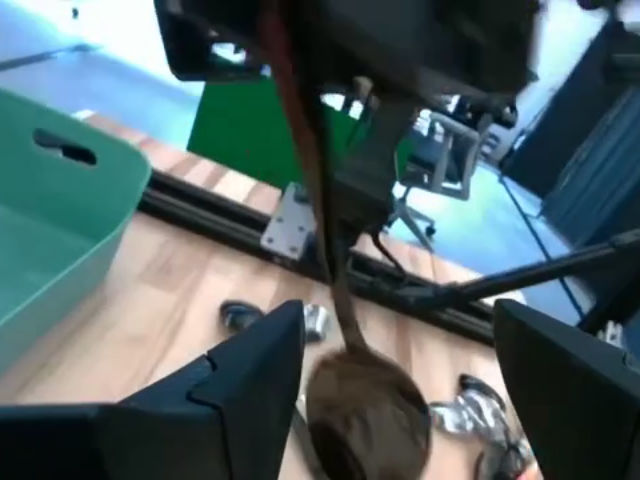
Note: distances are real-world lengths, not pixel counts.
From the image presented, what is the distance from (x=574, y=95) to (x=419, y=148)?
2.607m

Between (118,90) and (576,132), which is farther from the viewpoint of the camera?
(576,132)

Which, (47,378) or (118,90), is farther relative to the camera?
(118,90)

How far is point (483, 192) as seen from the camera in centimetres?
387.4

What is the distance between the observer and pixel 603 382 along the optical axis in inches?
2.43

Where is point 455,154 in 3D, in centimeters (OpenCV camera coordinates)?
(72.1, -45.8, 224.1)

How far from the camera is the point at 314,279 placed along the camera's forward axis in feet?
1.767

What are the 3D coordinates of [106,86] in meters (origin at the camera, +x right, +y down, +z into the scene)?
(-1.253, -0.908, 2.666)

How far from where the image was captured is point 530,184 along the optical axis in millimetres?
4253

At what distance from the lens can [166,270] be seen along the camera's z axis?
463 mm

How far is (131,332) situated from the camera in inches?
15.21

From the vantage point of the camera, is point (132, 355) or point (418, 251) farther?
point (418, 251)

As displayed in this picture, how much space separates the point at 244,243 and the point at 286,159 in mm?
1240

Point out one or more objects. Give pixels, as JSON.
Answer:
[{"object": "dark spoon", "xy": [334, 288]}]

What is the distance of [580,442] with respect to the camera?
67 millimetres

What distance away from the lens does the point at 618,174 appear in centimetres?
309.4

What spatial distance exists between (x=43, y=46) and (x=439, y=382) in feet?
10.496

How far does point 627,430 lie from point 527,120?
4811mm
